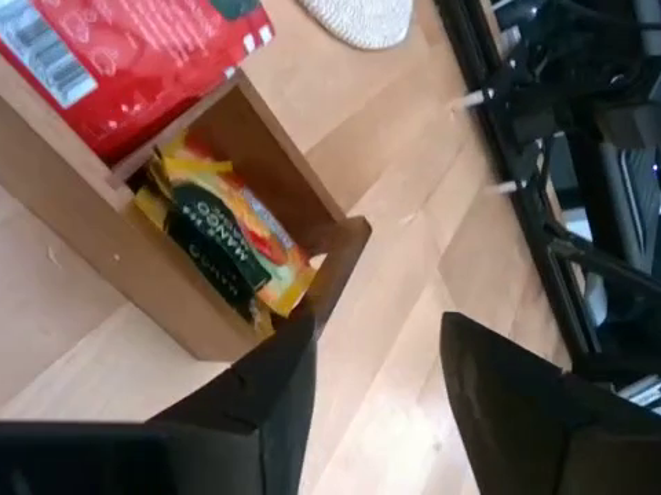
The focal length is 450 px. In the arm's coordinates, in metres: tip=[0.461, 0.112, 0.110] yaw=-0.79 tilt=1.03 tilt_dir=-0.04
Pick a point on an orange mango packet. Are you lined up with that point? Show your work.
Orange mango packet: at (232, 239)
Where the gripper would land if lowered straight down: (139, 347)
Offset right in the picture ~ -0.004 m
Offset up in the picture ~ 0.032 m
Picture right, in the arm's axes = (cos(yaw), sin(yaw)) = (cos(-0.79), sin(-0.79)) = (0.704, -0.710)
Picture up, in the arm's axes = (-sin(yaw), cos(yaw)) = (0.710, 0.704)
Move = offset right * picture right + offset up * picture up = -0.004 * (0.704, -0.710) + 0.032 * (0.710, 0.704) = (0.020, 0.025) m
New position = tip + move = (0.461, 0.112) + (0.020, 0.025) = (0.481, 0.137) m
Distance to move = sqrt(0.020**2 + 0.025**2) = 0.032 m
Lined up (within 0.02 m)? 0.032 >= 0.02, so no
